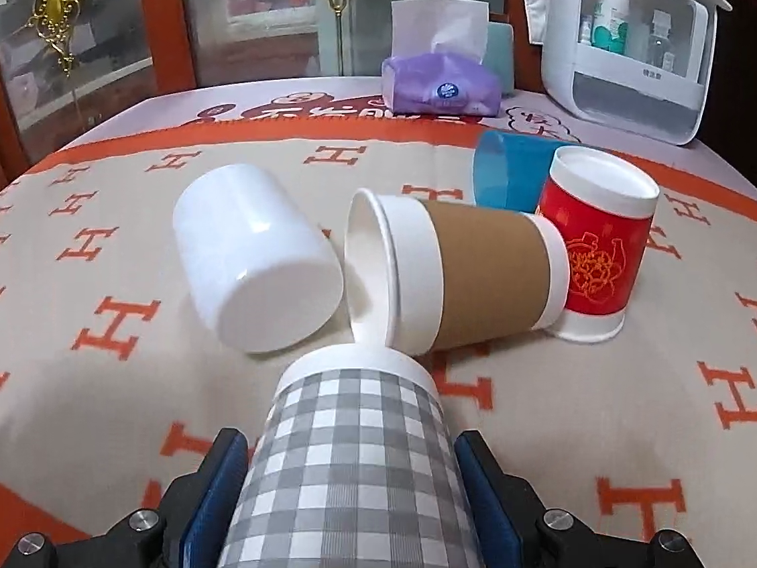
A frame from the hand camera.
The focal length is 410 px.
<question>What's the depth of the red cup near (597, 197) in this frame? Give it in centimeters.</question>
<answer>13.8 centimeters</answer>
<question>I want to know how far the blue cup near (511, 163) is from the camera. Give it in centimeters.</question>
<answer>20.0 centimeters</answer>
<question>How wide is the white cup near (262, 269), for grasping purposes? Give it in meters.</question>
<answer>0.060 meters</answer>
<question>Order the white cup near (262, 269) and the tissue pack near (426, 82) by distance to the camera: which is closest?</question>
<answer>The white cup</answer>
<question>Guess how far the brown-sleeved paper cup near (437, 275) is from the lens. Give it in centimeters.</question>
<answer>13.3 centimeters</answer>
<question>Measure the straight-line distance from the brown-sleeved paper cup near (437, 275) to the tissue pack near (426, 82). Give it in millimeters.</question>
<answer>394 millimeters</answer>
